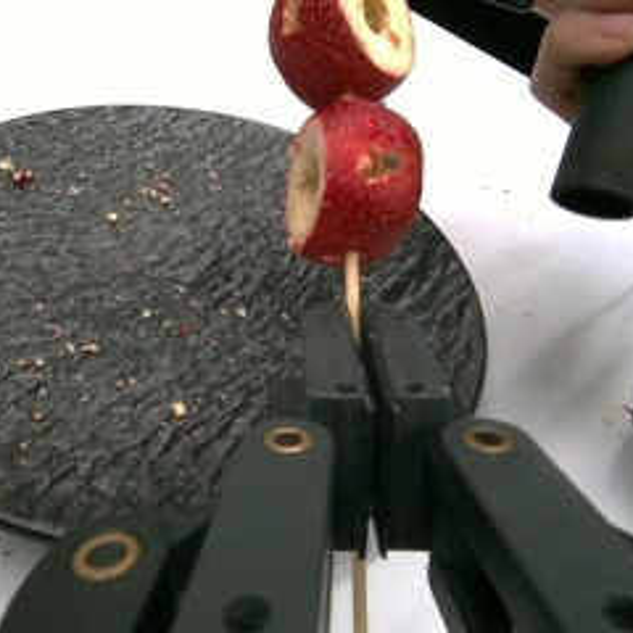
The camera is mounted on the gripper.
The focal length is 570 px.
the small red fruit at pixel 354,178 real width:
0.023 m
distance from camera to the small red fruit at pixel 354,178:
0.090 m
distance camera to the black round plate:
0.175 m
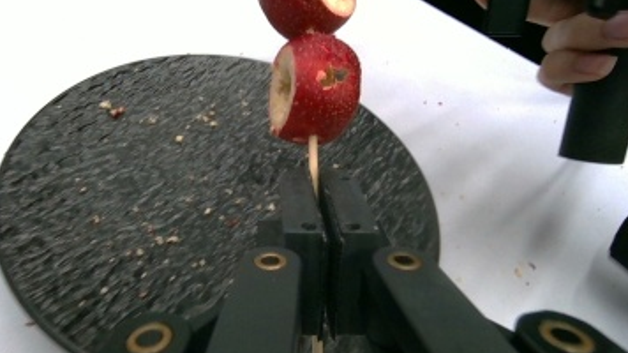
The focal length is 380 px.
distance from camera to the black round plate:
0.185 m
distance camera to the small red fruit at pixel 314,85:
0.090 m
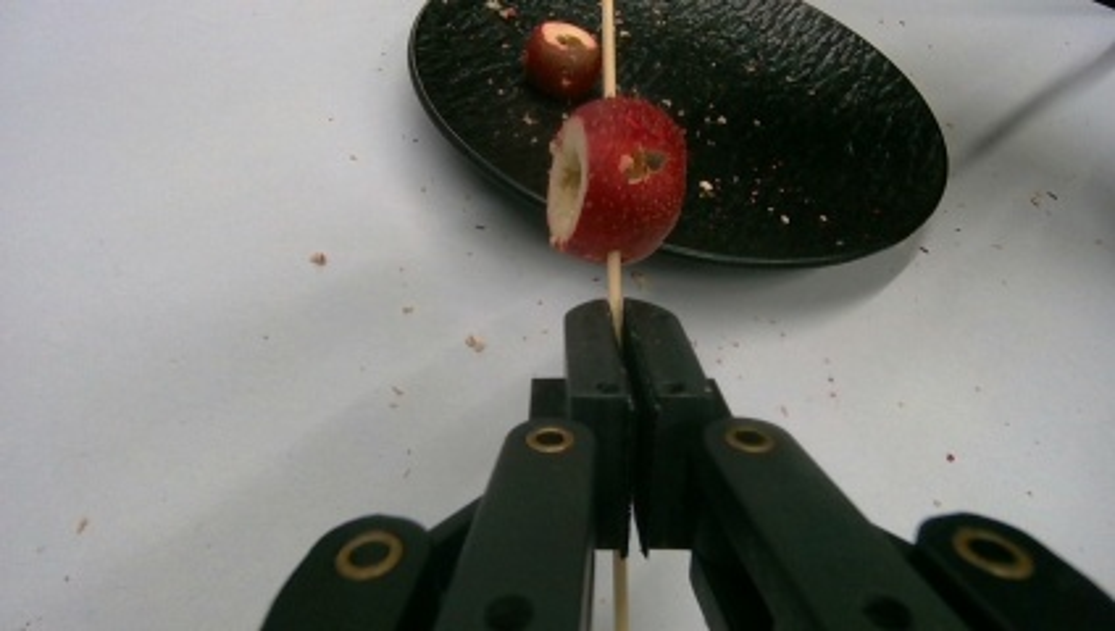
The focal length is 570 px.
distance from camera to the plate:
0.221 m
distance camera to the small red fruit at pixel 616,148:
0.085 m
